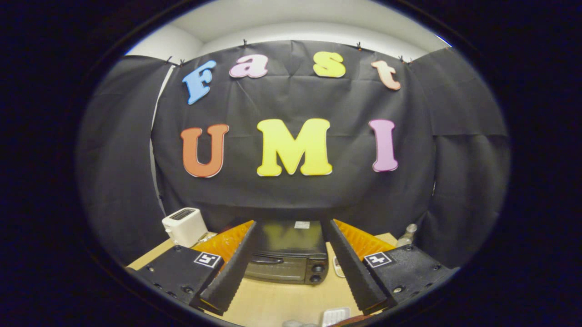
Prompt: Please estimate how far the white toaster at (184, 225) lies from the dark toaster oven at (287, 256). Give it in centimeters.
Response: Estimated: 48.0 cm.

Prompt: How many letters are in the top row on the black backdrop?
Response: Four letters

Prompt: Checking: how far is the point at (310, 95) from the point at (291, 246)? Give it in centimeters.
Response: It's about 74.3 cm.

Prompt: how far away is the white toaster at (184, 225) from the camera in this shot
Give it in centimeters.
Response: Its depth is about 43.3 cm.

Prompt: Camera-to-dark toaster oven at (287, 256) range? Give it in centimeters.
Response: 28.7 cm or so.

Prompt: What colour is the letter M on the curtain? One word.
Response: Yellow

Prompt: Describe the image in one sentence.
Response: A fisheye gripper view of a wooden table with a dark toaster oven and a white appliance, in front of a black curtain with colourful letters spelling "Fast UMI".

